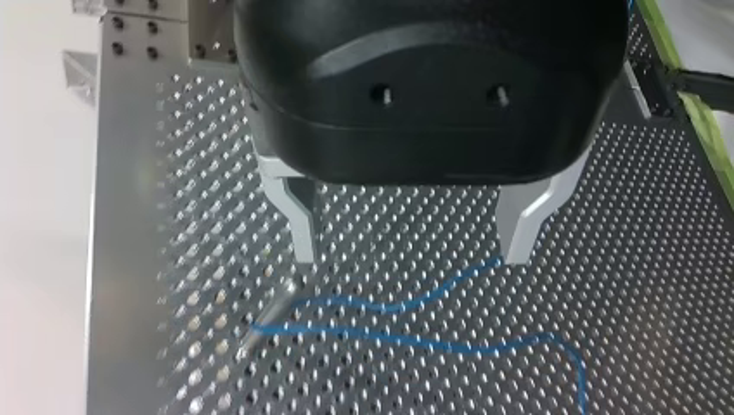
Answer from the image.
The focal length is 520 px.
**Distance of point (92, 118) from camera < 20 centimetres? Write 1 for yes and 0 for no.**
0

**Can you tell if point (670, 358) is closer to the camera than point (14, 156)? Write 1 for yes and 0 for no.**
0

**Of point (542, 369) and point (61, 391), which sits deeper in the scene? Answer in a sentence.**
I think point (542, 369).

**For this image, is the camera closer to point (111, 308) or not, when compared with point (239, 144)? Write 1 for yes and 0 for no.**
1

**How far is point (14, 156) away from point (542, 369)? Round it. Answer in a sentence.**
The distance is about 50 centimetres.

**How far does point (61, 391) sit from point (239, 144)? Round it. Tell me briefly.**
Roughly 25 centimetres.

**how far away is point (92, 118) from point (111, 308)
Round it. Tell me briefly.**
18 centimetres

